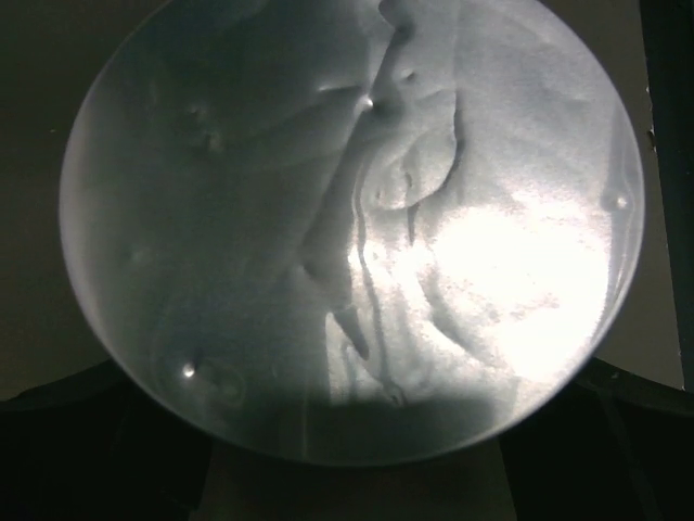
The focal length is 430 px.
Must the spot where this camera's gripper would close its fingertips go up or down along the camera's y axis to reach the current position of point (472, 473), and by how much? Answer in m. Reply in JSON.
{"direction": "down", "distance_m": 0.051}

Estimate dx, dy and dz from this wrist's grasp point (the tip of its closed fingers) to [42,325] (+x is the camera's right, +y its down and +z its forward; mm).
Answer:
(-115, 4, 5)

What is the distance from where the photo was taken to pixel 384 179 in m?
0.08

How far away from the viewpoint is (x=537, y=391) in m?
0.07

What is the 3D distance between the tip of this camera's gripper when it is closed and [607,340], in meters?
0.09

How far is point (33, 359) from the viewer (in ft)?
0.49

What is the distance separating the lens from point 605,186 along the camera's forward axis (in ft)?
0.25

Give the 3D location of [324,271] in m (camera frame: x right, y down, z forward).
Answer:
(-0.005, 0.002, 0.075)

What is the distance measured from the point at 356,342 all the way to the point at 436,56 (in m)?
0.06

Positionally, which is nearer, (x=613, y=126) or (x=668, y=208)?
(x=613, y=126)

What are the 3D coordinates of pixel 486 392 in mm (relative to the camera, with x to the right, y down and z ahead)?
(22, 22, 71)

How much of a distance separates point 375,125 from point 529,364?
51 millimetres

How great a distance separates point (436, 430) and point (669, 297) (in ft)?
0.44

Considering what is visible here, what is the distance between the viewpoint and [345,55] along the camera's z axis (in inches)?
3.23

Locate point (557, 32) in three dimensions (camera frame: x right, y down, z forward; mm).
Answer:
(42, -47, 86)

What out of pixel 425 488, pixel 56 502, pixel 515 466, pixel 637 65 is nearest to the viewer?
pixel 56 502

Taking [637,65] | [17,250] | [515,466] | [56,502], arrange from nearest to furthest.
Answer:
1. [56,502]
2. [515,466]
3. [17,250]
4. [637,65]

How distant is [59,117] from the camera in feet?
0.60

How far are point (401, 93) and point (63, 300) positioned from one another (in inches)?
5.83

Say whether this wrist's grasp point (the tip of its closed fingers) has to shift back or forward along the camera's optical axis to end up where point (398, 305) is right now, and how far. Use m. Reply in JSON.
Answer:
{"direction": "back", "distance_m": 0.076}

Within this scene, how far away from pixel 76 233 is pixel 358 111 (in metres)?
0.06

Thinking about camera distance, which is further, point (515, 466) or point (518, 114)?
point (515, 466)

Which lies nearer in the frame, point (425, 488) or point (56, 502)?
point (56, 502)

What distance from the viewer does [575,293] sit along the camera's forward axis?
7.4 cm

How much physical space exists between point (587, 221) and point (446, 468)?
0.323ft

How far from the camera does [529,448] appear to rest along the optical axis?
0.323 ft

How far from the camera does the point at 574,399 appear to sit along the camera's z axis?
0.08m
